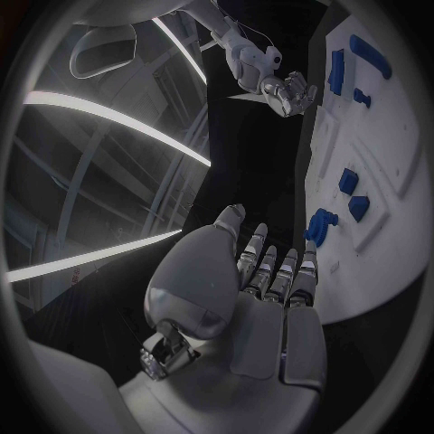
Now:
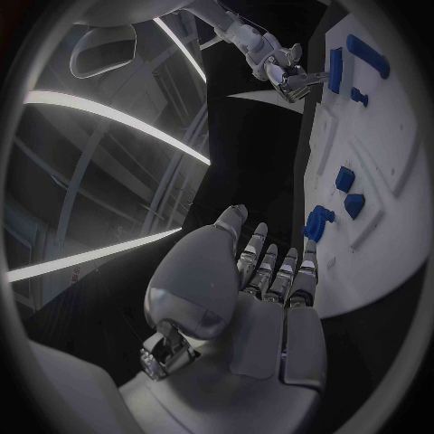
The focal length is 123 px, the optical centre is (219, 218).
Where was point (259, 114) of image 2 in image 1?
[259, 115]
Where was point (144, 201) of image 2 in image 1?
[144, 202]
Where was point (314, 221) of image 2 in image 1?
[316, 225]
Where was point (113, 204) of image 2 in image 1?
[113, 206]
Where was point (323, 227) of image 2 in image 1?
[326, 230]
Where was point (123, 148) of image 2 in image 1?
[123, 150]
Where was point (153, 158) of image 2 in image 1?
[153, 160]
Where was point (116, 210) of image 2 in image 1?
[116, 211]
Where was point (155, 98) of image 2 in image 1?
[155, 99]
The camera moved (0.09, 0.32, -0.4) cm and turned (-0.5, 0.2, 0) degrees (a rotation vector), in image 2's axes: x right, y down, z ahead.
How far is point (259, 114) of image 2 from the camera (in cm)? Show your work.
Same point in image 1: (259, 115)
Lens distortion: too large to triangulate
Estimated depth ≈ 102.1 cm
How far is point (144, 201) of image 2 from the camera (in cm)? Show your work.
Same point in image 1: (144, 202)
Lens distortion: too large to triangulate
Estimated depth ≈ 218.7 cm
